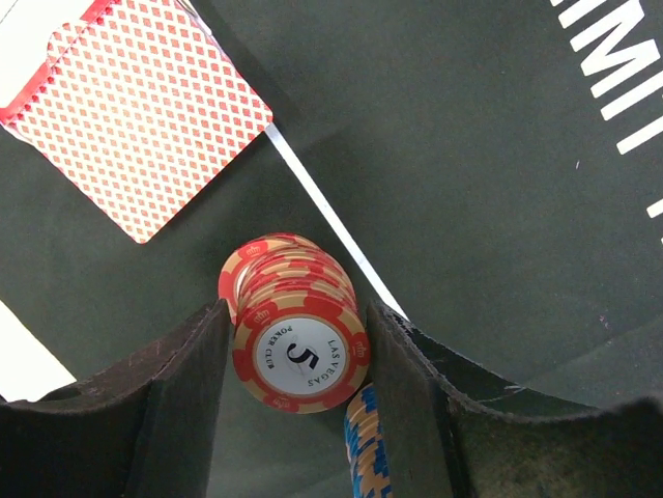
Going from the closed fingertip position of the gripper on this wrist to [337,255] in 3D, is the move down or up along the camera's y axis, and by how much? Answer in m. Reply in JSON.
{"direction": "up", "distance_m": 0.026}

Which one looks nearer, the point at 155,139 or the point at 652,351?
the point at 155,139

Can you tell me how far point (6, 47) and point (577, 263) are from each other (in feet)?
0.659

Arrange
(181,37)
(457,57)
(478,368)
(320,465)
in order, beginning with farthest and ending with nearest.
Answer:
(320,465)
(457,57)
(181,37)
(478,368)

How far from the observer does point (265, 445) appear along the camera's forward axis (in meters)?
0.197

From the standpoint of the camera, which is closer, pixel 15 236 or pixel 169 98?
pixel 169 98

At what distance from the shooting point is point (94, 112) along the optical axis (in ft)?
0.434

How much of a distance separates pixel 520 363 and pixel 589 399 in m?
0.036

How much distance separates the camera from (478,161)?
159mm

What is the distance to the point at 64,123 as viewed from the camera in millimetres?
133

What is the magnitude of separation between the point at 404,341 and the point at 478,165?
81mm

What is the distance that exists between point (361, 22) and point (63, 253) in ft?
0.447

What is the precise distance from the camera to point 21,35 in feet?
0.401

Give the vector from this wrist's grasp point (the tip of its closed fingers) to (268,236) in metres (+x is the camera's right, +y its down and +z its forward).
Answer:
(-0.011, -0.033, 0.015)

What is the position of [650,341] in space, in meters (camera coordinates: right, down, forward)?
(0.125, 0.036, 0.183)

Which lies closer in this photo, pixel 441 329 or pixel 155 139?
pixel 155 139

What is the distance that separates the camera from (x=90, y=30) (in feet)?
0.407

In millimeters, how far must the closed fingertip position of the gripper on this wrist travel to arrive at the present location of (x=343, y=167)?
60

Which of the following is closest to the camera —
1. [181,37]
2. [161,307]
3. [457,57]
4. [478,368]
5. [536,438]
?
[536,438]

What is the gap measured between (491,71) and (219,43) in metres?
0.089

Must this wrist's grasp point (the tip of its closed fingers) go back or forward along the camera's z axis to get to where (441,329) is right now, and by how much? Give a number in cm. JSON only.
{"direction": "forward", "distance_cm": 3.2}

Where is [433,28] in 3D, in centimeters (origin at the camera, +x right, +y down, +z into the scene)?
(3.2, -7.0, 14.5)

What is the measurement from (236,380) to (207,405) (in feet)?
0.258

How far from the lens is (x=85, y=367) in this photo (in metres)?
0.182

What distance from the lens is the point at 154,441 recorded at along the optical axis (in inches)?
2.72

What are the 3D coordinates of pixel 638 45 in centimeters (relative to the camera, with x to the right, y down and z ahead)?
(9.7, -6.4, 14.8)

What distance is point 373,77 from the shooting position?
14.9cm
